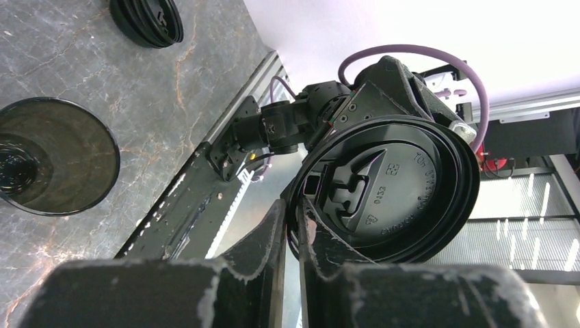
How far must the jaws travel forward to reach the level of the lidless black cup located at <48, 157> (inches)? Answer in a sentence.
The lidless black cup located at <48, 157> lies ahead of the gripper tips, along the gripper axis, by 4.1 inches.

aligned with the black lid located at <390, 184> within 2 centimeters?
no

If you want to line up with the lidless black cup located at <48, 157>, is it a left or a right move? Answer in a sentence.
The lateral correction needed for the lidless black cup located at <48, 157> is to the left.

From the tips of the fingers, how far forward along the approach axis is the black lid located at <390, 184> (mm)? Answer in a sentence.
Counting only the direction the gripper points, the black lid located at <390, 184> is ahead of the jaw tips by 9 millimeters.

